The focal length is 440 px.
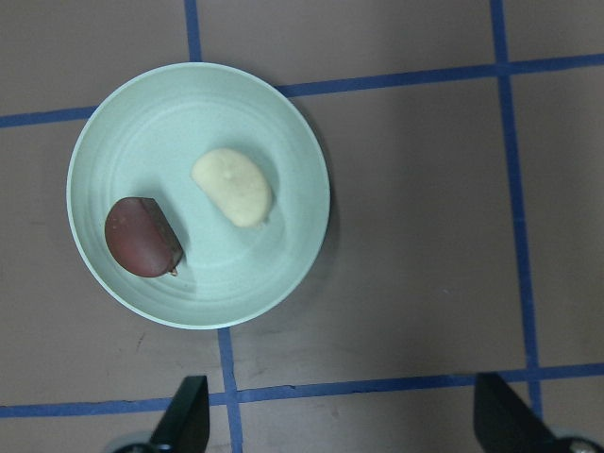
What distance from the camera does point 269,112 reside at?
1.099 feet

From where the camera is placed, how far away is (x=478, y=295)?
34.4cm

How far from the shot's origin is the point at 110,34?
351 millimetres

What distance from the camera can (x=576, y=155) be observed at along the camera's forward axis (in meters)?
0.34

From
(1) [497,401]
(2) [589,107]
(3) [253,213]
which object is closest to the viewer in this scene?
(1) [497,401]

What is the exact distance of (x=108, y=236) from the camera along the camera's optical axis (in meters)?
0.32

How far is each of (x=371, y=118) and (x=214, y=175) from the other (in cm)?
13.1

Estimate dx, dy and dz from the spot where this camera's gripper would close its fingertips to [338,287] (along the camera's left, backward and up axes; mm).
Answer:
(-15, -188, 10)

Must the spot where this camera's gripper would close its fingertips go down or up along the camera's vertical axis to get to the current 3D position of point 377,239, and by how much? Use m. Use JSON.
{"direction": "up", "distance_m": 0.049}

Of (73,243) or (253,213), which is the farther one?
(73,243)

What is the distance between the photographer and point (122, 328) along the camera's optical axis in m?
0.36

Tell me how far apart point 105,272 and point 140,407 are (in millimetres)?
116

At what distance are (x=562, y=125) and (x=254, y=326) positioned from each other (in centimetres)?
28.8

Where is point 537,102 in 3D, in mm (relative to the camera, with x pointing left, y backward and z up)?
(-181, -339, 98)

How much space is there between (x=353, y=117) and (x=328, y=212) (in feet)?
0.25

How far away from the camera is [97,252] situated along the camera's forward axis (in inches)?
13.32

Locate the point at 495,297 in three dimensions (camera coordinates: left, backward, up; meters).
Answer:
(-0.150, -0.344, -0.055)

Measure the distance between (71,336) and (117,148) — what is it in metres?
0.16

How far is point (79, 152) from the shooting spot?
1.081ft

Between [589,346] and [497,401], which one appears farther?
[589,346]

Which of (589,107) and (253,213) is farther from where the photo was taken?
(589,107)

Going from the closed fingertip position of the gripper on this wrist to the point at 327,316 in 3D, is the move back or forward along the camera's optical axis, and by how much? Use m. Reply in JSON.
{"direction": "forward", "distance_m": 0.189}

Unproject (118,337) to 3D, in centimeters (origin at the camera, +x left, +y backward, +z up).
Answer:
(15.2, -35.7, -8.9)

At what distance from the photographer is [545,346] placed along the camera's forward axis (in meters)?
0.34

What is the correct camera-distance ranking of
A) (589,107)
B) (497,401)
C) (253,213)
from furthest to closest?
(589,107) → (253,213) → (497,401)

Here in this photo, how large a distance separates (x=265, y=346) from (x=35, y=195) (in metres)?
0.23

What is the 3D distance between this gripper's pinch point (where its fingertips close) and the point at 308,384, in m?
0.20
